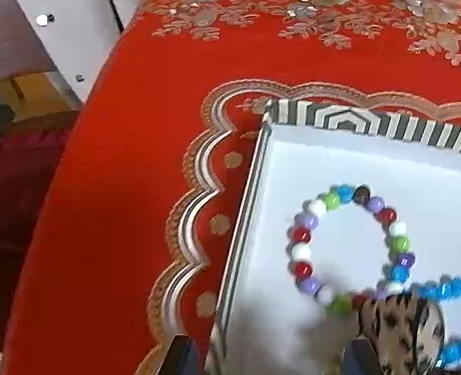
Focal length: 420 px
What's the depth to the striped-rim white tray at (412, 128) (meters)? 0.216
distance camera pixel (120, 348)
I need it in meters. 0.194
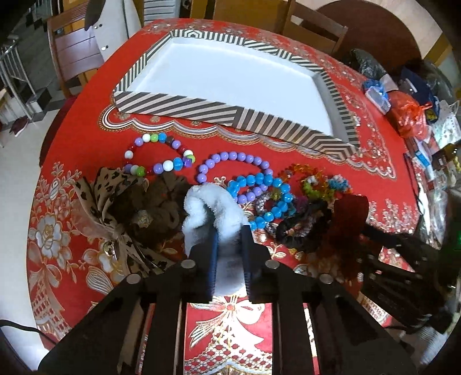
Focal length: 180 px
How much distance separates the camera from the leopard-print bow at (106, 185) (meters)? 0.130
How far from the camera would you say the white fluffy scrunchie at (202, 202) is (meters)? 0.119
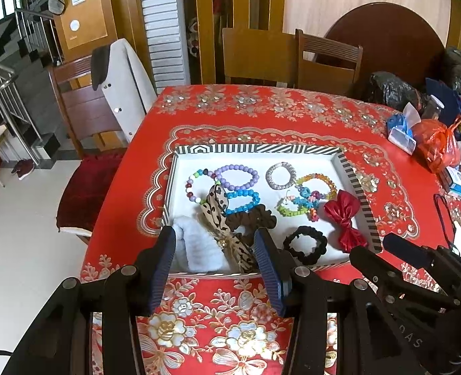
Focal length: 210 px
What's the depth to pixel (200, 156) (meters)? 0.380
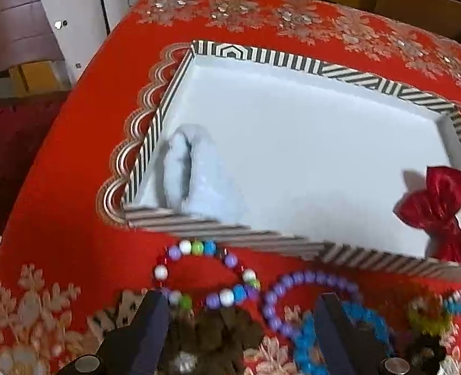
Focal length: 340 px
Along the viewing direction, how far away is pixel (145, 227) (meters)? 0.253
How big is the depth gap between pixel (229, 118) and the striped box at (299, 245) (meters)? 0.104
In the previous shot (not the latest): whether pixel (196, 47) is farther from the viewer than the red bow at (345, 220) yes
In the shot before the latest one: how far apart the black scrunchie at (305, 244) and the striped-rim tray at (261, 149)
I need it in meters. 0.186
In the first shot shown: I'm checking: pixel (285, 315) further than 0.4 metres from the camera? no
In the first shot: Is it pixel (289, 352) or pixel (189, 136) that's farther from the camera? pixel (189, 136)
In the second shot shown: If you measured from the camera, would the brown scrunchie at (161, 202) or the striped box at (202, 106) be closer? brown scrunchie
